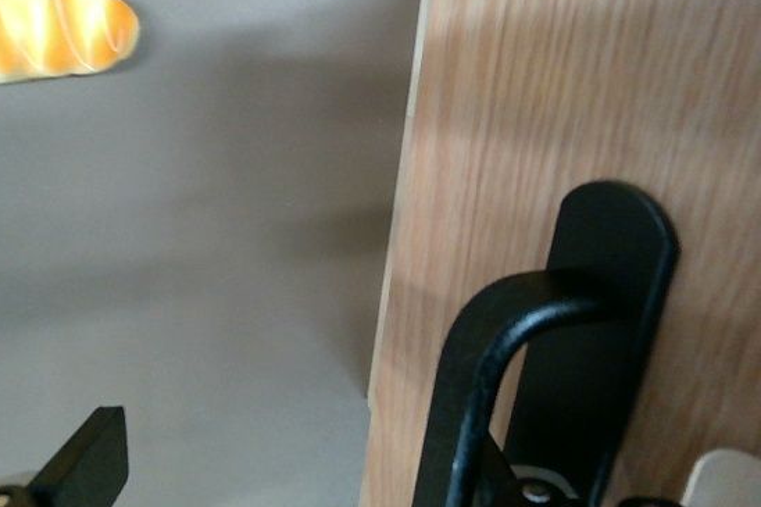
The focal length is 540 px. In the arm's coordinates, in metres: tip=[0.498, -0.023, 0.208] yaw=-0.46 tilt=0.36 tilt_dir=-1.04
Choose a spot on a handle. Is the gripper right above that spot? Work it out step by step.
Handle: at (527, 388)
Where the gripper would land: (203, 190)
Error right in the picture ≈ 0.060 m
Error up in the picture ≈ 0.011 m (as if seen from straight overhead; perspective puts the point's pixel below the landing spot)
Picture right, in the arm's axes = (cos(yaw), sin(yaw)) = (cos(-0.46), sin(-0.46)) = (0.896, -0.444)
Picture up, in the arm's axes = (-sin(yaw), cos(yaw)) = (0.444, 0.896)
Move = error right × picture right + error up × picture up = 0.060 × (0.896, -0.444) + 0.011 × (0.444, 0.896) = (0.059, -0.017) m
New position = tip + move = (0.498, -0.023) + (0.059, -0.017) = (0.557, -0.040) m
Length of the move = √(0.059² + (-0.017)²) = 0.061 m
Lined up (within 0.02 m)? 0.061 ≥ 0.02, so no
